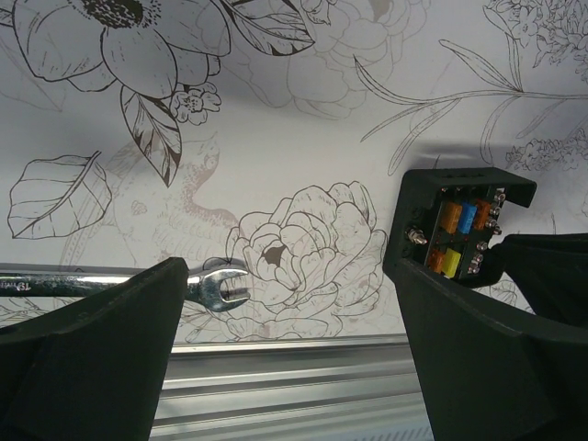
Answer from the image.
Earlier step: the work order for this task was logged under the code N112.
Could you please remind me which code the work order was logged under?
Code N112

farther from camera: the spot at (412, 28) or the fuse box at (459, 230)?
the fuse box at (459, 230)

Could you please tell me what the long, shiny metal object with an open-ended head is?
A wrench

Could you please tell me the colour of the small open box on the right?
The small open box is black.

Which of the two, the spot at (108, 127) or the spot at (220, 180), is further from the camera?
the spot at (220, 180)

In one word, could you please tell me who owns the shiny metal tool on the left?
Unknown

